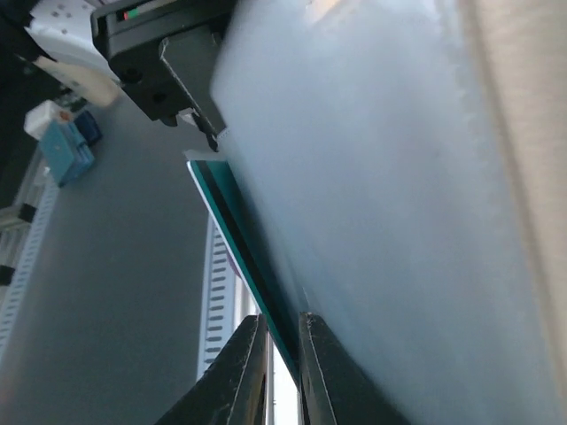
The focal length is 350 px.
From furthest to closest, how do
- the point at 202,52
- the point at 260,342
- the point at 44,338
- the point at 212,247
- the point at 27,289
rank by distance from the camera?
the point at 27,289
the point at 44,338
the point at 212,247
the point at 202,52
the point at 260,342

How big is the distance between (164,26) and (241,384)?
0.379 feet

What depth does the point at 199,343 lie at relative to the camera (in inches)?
14.95

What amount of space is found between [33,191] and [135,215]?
11.67 inches

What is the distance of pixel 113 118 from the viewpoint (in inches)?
25.61

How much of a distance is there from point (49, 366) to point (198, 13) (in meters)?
0.509

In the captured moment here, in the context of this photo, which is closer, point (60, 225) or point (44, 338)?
point (44, 338)

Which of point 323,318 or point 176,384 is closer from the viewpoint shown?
point 323,318

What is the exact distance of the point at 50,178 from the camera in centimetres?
64.9

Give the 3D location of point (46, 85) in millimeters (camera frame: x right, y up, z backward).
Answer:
(-576, 306, -846)

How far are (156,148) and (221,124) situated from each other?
1.597 feet

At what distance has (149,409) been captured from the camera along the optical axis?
368mm

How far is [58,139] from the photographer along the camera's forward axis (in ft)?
1.979

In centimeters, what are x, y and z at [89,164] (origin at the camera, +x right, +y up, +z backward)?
(-33.3, 8.0, -60.1)

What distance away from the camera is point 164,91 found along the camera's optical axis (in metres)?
0.145

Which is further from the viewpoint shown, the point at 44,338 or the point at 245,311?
the point at 44,338

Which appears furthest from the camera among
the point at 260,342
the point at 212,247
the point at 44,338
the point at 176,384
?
the point at 44,338

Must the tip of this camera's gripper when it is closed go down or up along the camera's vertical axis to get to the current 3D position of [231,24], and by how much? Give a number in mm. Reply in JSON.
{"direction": "up", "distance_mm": 97}

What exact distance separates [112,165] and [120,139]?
5.4 centimetres

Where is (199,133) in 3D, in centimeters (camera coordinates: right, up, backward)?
(-12.4, 11.8, -53.3)

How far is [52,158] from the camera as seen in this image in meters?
0.606

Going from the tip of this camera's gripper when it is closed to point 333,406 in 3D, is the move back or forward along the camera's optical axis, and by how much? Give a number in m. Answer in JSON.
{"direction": "back", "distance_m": 0.042}

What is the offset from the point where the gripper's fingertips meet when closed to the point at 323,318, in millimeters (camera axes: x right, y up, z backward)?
(11, 5, 2)

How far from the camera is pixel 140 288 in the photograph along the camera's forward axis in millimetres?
446

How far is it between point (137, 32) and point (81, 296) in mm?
464

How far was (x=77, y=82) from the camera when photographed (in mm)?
622

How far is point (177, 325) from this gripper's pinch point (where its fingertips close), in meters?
0.342
